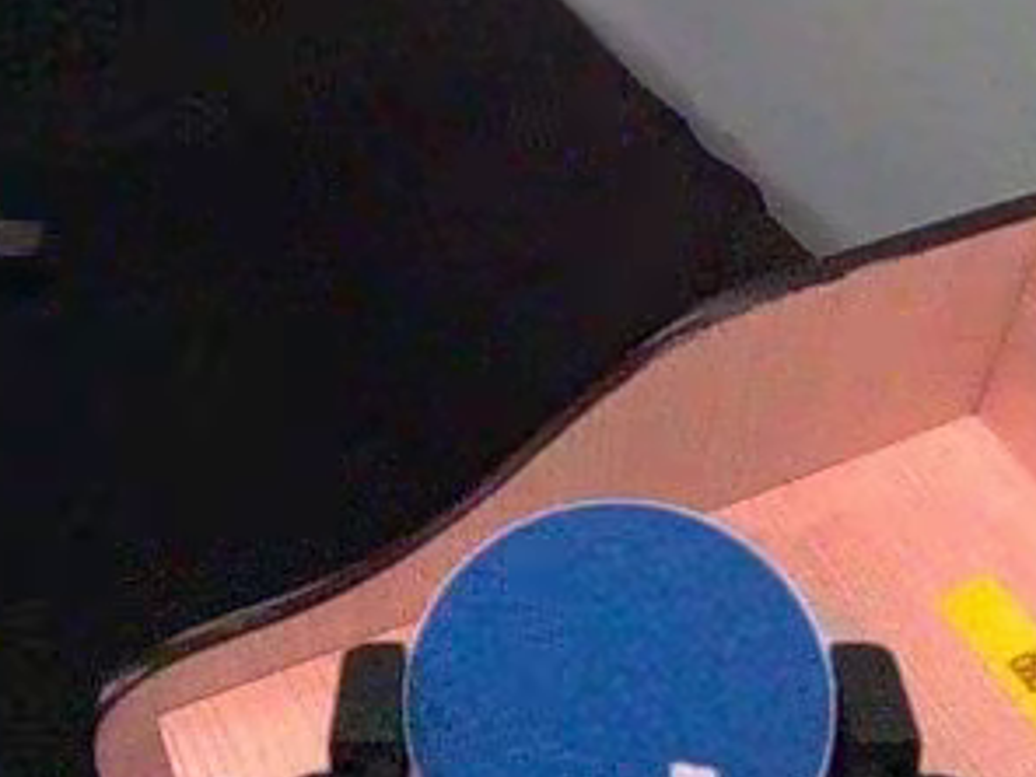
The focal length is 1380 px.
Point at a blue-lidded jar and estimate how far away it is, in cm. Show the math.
Pixel: (617, 726)
Edges: (407, 708), (831, 708)
Span in pixels = 831 − 407 = 424 px
Physical span ≈ 4.6 cm
Depth = focal length × physical span ÷ span in pixels = 1380 × 4.6 ÷ 424 = 15.0 cm
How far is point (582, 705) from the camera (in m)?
0.150
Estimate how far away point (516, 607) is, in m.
0.155
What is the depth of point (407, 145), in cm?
48.7
